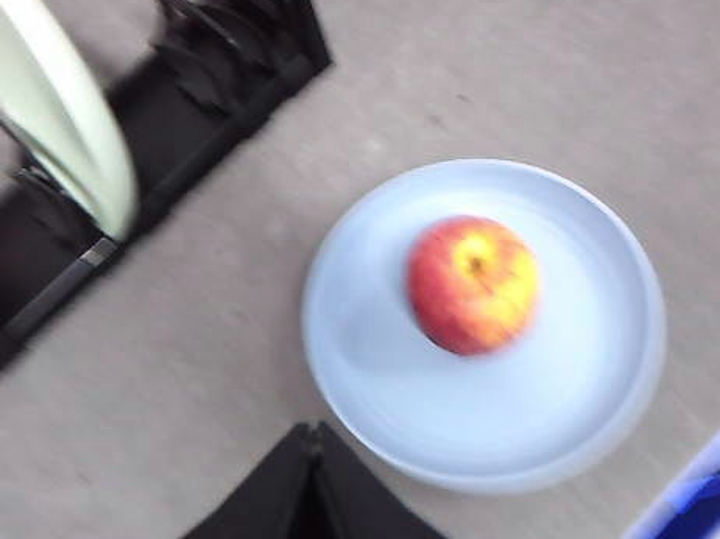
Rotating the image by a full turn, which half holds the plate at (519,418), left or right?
right
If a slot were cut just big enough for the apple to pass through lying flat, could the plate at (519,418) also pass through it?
no
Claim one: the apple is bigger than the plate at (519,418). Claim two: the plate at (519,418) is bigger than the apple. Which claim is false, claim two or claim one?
claim one
